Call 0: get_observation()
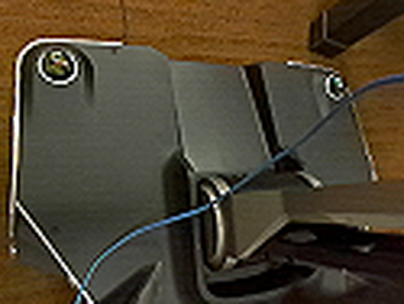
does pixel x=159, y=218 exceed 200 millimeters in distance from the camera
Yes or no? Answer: Yes
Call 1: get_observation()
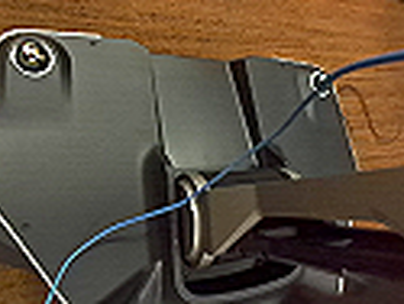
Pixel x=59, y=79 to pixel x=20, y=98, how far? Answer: 57 millimeters
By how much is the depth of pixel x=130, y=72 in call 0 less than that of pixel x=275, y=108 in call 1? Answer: 107 millimeters
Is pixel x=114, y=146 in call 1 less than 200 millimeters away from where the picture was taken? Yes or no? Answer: No
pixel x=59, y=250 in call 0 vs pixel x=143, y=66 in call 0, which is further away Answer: Pixel x=143, y=66 in call 0
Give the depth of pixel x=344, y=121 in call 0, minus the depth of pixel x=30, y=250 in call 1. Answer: 273 millimeters
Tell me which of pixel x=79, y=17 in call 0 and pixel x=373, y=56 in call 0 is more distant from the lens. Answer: Pixel x=373, y=56 in call 0
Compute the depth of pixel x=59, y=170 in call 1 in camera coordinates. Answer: 387 millimeters
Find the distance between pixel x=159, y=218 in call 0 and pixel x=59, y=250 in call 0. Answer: 128 millimeters
